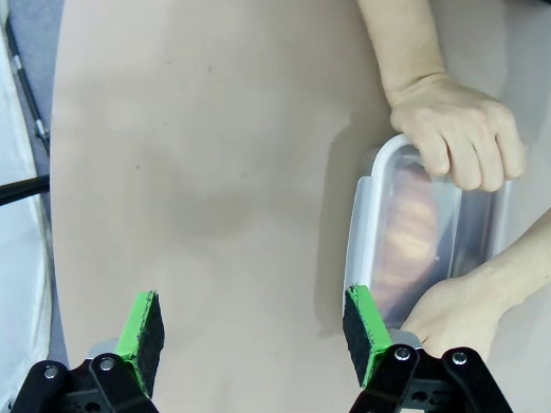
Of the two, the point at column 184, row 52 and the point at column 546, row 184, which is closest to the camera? point at column 184, row 52
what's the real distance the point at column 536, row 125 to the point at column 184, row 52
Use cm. 35.9
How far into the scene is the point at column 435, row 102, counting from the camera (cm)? 25.1
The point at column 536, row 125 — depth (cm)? 33.8
